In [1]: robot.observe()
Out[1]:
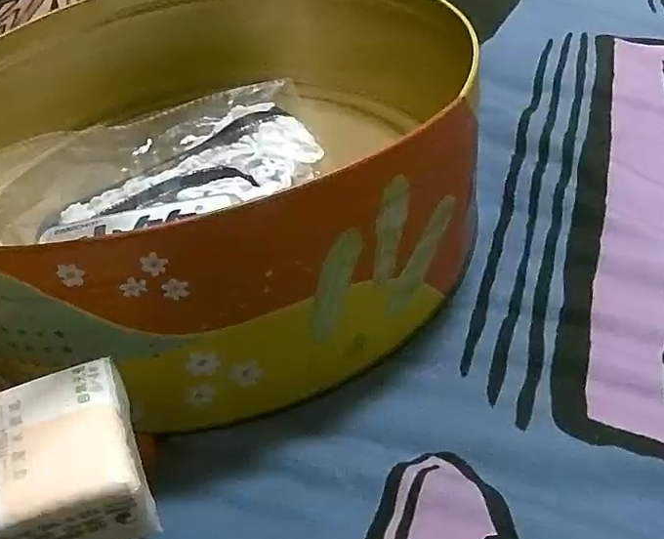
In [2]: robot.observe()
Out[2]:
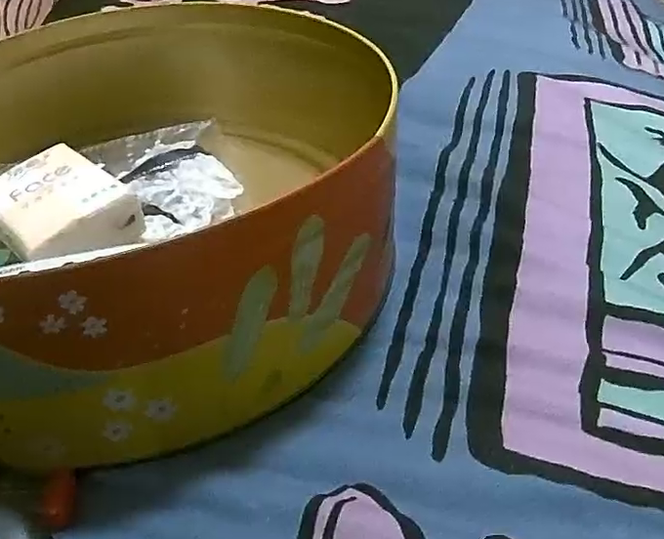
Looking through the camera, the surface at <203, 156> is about 37.4 cm away.
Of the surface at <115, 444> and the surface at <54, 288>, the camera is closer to the surface at <54, 288>.
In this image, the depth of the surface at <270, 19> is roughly 37.9 cm.
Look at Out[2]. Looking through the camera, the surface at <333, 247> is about 24.7 cm away.
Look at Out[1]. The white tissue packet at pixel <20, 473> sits 17.1 cm from the camera.
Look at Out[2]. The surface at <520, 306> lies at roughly 29.9 cm from the camera.
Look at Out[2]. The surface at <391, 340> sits 28.9 cm from the camera.
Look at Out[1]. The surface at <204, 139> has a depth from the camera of 37.1 cm.
